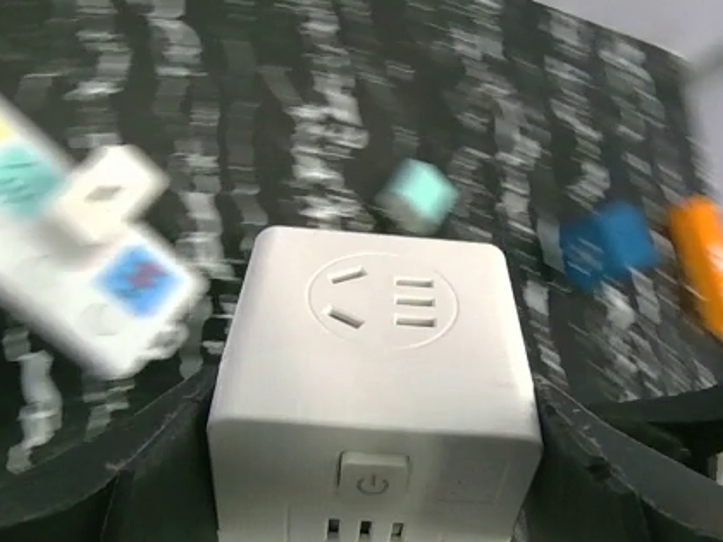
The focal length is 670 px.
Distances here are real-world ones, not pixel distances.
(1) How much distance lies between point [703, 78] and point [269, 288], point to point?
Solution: ~985 mm
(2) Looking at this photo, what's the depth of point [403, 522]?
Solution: 125 mm.
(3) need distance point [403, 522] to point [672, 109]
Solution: Roughly 887 mm in a straight line.
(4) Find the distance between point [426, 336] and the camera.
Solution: Its depth is about 127 mm.
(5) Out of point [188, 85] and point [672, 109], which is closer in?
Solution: It's point [188, 85].
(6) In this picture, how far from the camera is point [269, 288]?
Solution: 135 mm.
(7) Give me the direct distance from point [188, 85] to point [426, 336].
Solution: Estimated: 416 mm.
